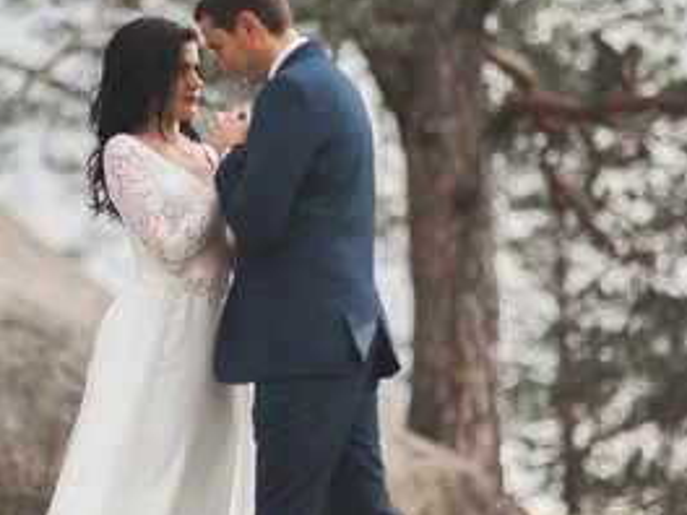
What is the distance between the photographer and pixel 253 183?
17.6 feet

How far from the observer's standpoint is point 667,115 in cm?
1558

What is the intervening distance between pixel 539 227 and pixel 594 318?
128 centimetres

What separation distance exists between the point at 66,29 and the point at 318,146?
9.80 metres

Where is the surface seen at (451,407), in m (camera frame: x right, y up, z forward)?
(0.81, -1.13, 14.77)

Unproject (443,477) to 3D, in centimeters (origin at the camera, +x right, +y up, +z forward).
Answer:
(66, -145, 1299)

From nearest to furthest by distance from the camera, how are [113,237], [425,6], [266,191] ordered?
[266,191] < [425,6] < [113,237]

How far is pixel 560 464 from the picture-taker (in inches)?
834

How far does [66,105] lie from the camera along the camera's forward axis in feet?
51.6

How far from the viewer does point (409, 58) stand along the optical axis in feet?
48.9

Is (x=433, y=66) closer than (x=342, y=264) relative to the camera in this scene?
No

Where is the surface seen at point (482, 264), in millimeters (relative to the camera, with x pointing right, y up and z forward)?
(1056, -49, 14961)

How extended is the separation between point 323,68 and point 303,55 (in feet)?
0.26

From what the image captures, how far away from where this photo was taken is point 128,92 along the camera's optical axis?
5.86m

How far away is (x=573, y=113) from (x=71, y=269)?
4.78 m

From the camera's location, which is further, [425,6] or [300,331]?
[425,6]

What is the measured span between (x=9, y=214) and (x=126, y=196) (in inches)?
287

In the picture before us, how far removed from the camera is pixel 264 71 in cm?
562

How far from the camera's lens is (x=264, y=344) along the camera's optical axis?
5.44m

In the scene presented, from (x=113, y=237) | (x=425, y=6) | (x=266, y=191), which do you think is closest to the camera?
(x=266, y=191)

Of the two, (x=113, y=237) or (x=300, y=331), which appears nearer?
(x=300, y=331)

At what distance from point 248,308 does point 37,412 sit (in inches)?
237

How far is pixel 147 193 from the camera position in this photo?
571 centimetres
